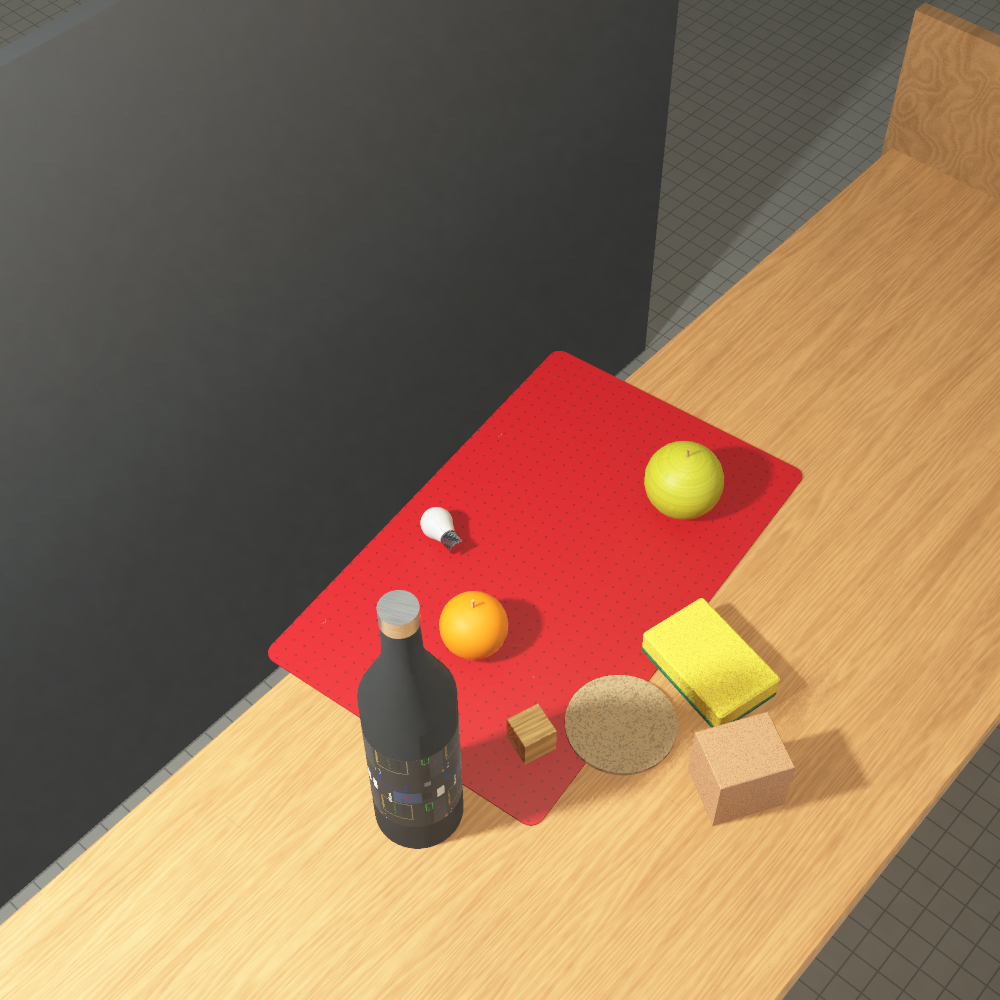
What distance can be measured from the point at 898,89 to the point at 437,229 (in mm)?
569

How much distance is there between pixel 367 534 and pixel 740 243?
0.95 metres

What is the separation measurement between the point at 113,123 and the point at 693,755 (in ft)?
2.45

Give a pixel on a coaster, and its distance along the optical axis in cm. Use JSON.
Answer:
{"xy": [621, 725], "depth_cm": 132.7}

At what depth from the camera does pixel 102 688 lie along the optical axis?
5.841 feet

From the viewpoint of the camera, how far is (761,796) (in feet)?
4.12

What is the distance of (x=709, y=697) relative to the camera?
131.6cm

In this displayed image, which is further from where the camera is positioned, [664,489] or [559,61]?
[559,61]

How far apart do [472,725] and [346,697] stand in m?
0.12

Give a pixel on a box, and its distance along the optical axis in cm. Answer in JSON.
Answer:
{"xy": [740, 768], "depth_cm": 123.2}

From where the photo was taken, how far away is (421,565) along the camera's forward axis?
1.44 m

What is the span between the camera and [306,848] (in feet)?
4.14

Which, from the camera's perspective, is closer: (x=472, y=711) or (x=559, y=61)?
(x=472, y=711)

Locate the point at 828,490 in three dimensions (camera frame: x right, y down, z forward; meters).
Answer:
(0.328, -0.009, 1.500)

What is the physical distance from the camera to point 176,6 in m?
1.31

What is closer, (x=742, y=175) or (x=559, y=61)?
(x=559, y=61)

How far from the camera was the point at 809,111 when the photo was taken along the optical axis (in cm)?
284.7

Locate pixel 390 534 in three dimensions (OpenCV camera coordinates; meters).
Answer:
(-0.107, 0.034, 1.467)

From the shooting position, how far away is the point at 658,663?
1.36m
